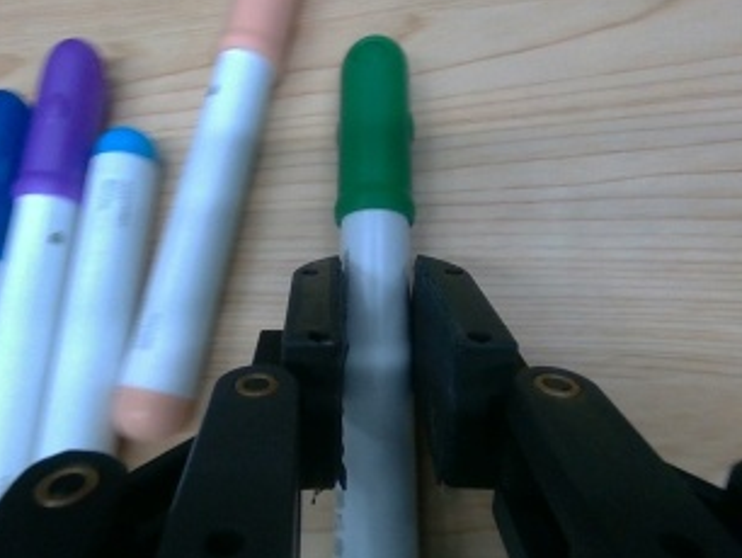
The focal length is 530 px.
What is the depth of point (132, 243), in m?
0.120
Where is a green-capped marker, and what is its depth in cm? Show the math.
Pixel: (377, 124)
Edges: (338, 129), (413, 129)
Size in the image = 413 − 338 = 75 px
True size ≈ 1.4 cm
Depth = focal length × true size ÷ size in the image = 530 × 1.4 ÷ 75 = 9.9 cm
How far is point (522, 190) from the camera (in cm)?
12.0
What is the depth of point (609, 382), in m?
0.104
